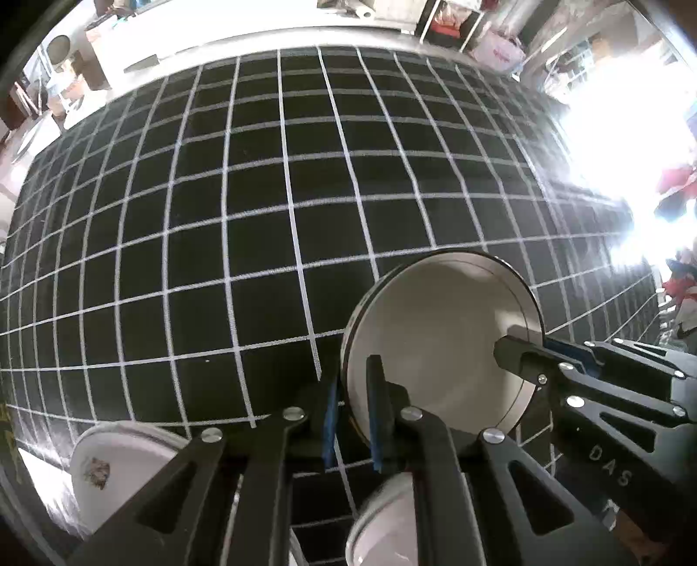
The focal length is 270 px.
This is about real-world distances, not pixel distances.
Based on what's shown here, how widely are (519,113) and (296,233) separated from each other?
0.372m

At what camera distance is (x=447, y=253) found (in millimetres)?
132

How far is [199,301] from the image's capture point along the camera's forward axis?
0.493 feet

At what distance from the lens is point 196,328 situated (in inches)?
5.76

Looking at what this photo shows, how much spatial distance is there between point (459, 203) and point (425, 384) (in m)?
0.145

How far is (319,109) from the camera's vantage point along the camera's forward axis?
19.9 cm

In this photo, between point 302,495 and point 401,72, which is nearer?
point 302,495

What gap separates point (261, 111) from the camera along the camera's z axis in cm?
19.0

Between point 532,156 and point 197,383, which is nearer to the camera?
point 197,383

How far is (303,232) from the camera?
0.171 m

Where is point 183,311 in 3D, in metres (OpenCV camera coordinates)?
(-0.108, 0.013, 0.147)

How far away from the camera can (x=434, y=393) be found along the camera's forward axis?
0.142 m

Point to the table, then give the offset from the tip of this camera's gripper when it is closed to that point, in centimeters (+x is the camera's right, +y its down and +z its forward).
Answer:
[262,196], offset (-6.3, -10.2, 4.2)

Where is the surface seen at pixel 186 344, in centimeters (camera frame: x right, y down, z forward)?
(-10.4, 3.3, 14.3)

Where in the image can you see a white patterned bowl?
(109, 470)

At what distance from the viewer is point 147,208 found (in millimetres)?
155

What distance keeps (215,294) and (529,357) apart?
0.621ft

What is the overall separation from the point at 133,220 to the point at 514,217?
0.327m

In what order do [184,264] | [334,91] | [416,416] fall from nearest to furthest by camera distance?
[416,416] → [184,264] → [334,91]
